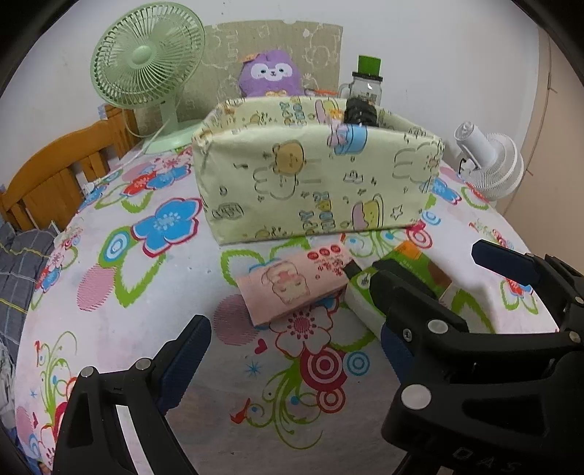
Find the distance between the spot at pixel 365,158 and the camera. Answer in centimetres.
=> About 14.1 cm.
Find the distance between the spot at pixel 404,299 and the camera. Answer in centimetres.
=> About 7.9 cm.
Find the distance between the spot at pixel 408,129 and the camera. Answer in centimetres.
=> About 17.6 cm.
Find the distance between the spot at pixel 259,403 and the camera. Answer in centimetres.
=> About 10.9 cm.
